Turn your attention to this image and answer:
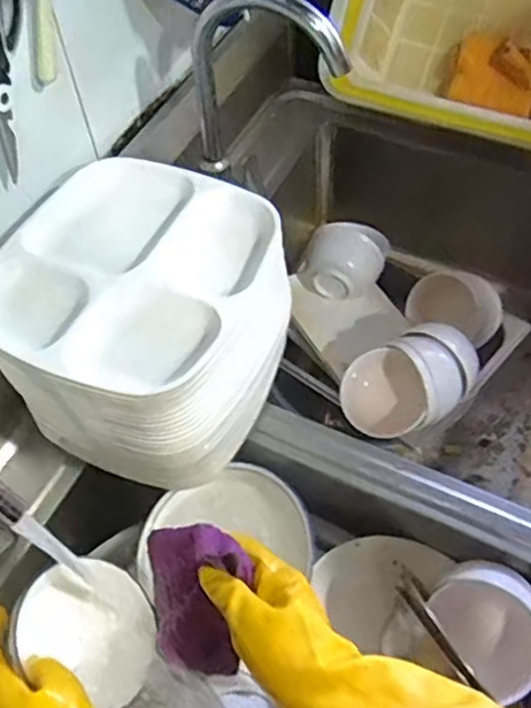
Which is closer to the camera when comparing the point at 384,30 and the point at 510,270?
the point at 384,30

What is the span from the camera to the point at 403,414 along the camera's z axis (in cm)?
83.3

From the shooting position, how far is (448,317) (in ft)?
2.888

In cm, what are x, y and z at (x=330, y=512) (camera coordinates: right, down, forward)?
(7.6, 18.3, 77.7)

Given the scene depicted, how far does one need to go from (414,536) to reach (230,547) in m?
0.329

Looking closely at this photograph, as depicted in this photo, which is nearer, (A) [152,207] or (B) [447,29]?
(A) [152,207]

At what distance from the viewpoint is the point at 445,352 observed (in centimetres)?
78.5

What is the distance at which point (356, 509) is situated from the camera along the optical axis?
29.24 inches

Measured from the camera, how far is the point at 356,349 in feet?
3.147

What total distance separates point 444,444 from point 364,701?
23.72 inches

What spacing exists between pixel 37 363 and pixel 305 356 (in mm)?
455

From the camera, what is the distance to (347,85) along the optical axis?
94.3 cm

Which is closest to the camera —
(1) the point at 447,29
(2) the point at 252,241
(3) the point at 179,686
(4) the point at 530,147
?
(3) the point at 179,686

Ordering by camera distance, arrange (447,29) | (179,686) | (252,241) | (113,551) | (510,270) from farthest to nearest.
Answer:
1. (510,270)
2. (447,29)
3. (113,551)
4. (252,241)
5. (179,686)

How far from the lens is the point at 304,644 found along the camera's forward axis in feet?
1.438

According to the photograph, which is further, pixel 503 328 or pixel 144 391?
pixel 503 328

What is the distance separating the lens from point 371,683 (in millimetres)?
423

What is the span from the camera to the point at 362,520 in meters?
0.759

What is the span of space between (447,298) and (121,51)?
50.4cm

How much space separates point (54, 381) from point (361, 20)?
687mm

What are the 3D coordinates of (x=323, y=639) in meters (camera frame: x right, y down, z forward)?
(0.038, 0.188, 0.444)

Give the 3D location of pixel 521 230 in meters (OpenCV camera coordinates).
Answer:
(0.389, -0.188, 1.007)

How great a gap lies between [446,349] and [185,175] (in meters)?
0.363
